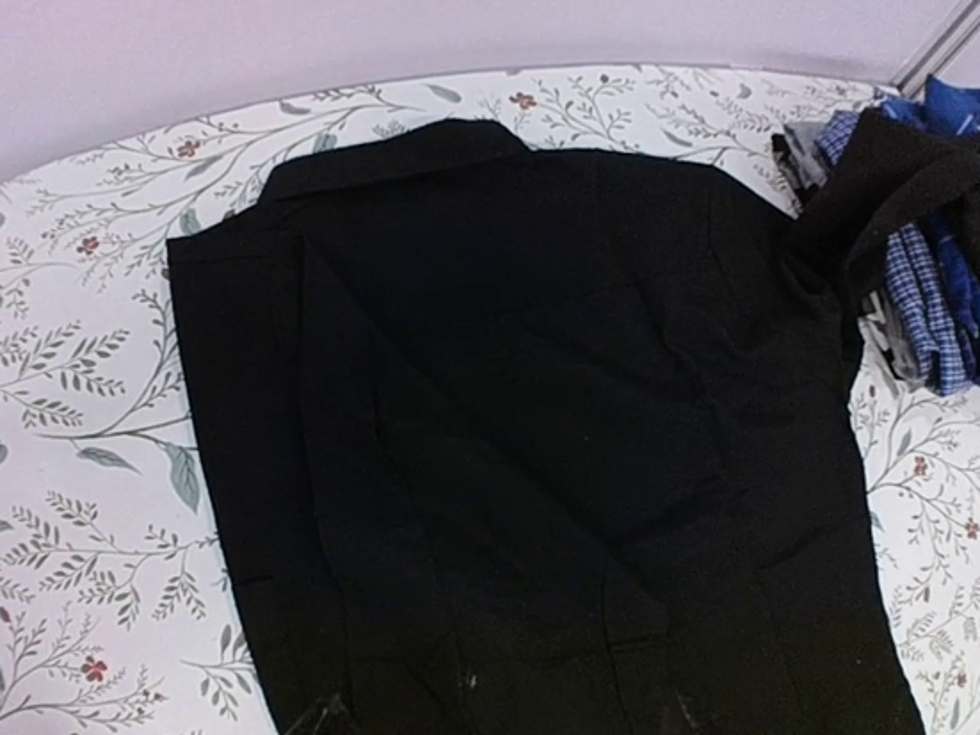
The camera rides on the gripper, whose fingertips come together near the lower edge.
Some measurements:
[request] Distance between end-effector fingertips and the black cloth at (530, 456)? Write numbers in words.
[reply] Twenty-two centimetres
